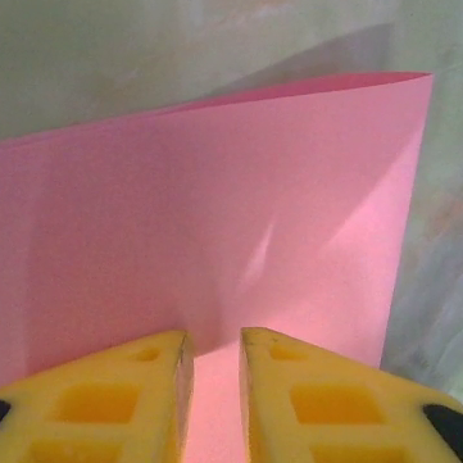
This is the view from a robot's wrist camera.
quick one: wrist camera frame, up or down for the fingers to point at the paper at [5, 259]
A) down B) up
B)
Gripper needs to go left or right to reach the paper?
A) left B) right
A)
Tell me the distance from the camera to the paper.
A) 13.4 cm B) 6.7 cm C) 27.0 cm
B)
